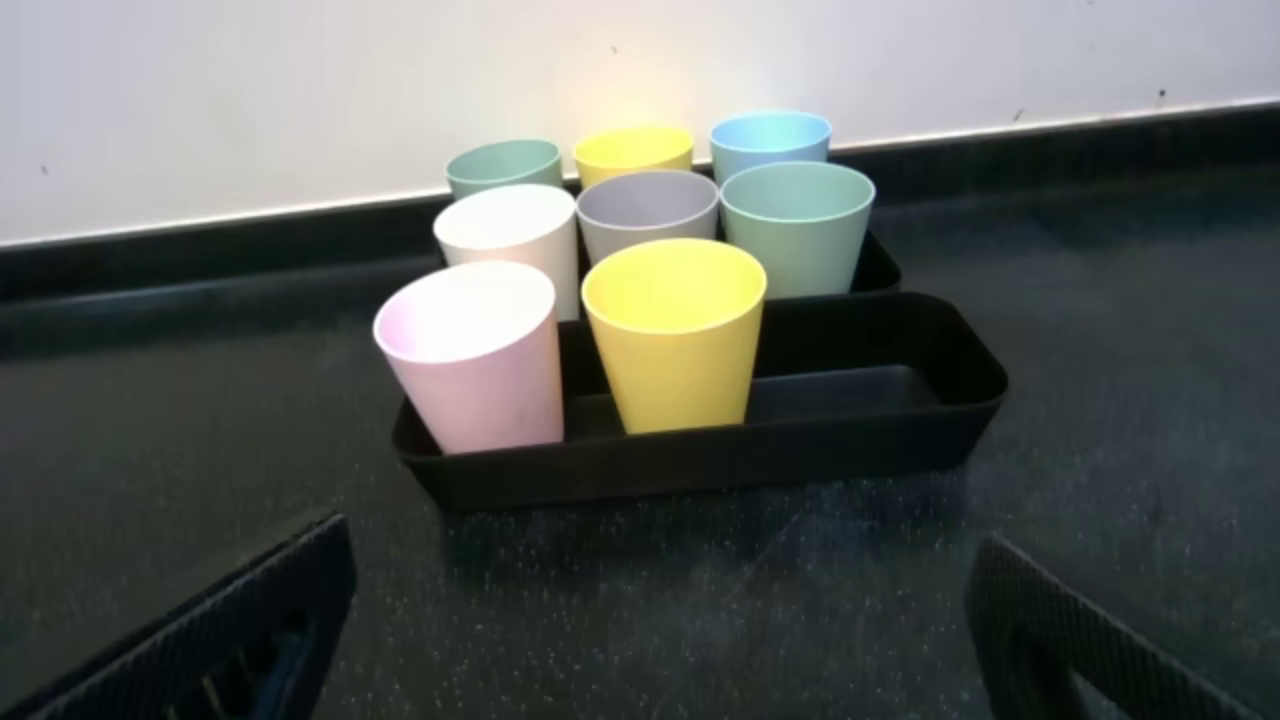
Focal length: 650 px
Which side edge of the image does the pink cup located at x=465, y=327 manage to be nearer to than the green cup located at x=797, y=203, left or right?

left

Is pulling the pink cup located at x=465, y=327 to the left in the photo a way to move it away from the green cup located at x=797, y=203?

yes

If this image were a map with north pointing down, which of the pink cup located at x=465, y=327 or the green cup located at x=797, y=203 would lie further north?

the pink cup

